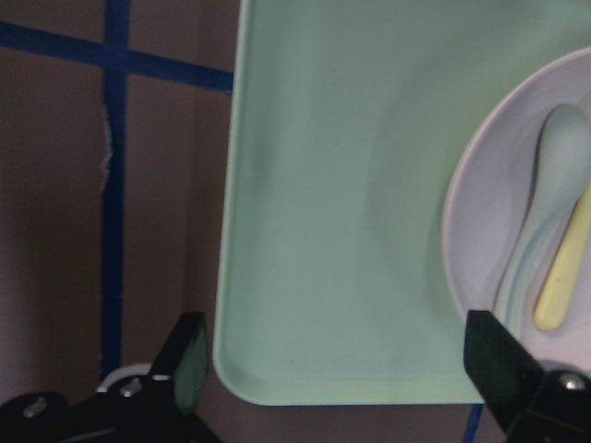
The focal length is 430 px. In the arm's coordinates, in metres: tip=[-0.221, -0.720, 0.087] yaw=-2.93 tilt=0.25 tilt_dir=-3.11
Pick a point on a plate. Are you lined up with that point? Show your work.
Plate: pixel (491, 186)
Going straight down, the gripper lands at: (290, 255)
Gap right in the picture ≈ 0.119 m
Gap up in the picture ≈ 0.032 m
Picture right, in the arm's axes = (cos(yaw), sin(yaw)) = (cos(-2.93), sin(-2.93)) = (-0.978, -0.210)
Picture up, in the arm's axes = (-sin(yaw), cos(yaw)) = (0.210, -0.978)
Move = gap right × picture right + gap up × picture up = 0.119 × (-0.978, -0.210) + 0.032 × (0.210, -0.978) = (-0.110, -0.056) m
Goal = tip + move = (-0.221, -0.720) + (-0.110, -0.056) = (-0.331, -0.776) m
Length of the move = √((-0.110)² + (-0.056)²) = 0.123 m
Lined up (within 0.02 m)? 0.123 ≥ 0.02, so no
